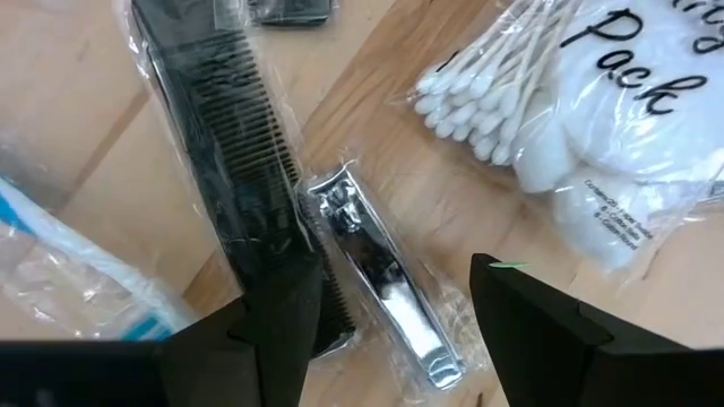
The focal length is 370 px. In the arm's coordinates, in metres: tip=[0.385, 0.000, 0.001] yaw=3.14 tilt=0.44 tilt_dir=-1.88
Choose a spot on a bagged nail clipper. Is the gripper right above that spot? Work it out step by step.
Bagged nail clipper: pixel (379, 277)
Going straight down, the gripper lands at: (392, 265)
Offset right in the image ≈ -0.004 m
Offset up in the image ≈ -0.004 m
Image right, in the arm's axes = (cos(yaw), sin(yaw)) = (cos(3.14), sin(3.14)) = (-1.000, 0.002)
Image up, in the arm's axes = (-sin(yaw), cos(yaw)) = (-0.002, -1.000)
Move = offset right × image right + offset up × image up = -0.004 × (-1.000, 0.002) + (-0.004) × (-0.002, -1.000) = (0.004, 0.004) m
Goal = tip + move = (0.385, 0.000) + (0.004, 0.004) = (0.389, 0.004) m
Distance to move = √(0.004² + 0.004²) = 0.006 m
Lined up (within 0.02 m)? 0.006 < 0.02, so yes
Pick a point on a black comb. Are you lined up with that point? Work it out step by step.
Black comb: pixel (244, 170)
Going straight down, the gripper lands at: (392, 265)
Offset right in the image ≈ -0.046 m
Offset up in the image ≈ 0.030 m
Image right, in the arm's axes = (cos(yaw), sin(yaw)) = (cos(3.14), sin(3.14)) = (-1.000, 0.002)
Image up, in the arm's axes = (-sin(yaw), cos(yaw)) = (-0.002, -1.000)
Move = offset right × image right + offset up × image up = -0.046 × (-1.000, 0.002) + 0.030 × (-0.002, -1.000) = (0.046, -0.030) m
Goal = tip + move = (0.385, 0.000) + (0.046, -0.030) = (0.431, -0.030) m
Distance to move = √(0.046² + (-0.030)²) = 0.055 m
Lined up (within 0.02 m)? 0.055 ≥ 0.02, so no
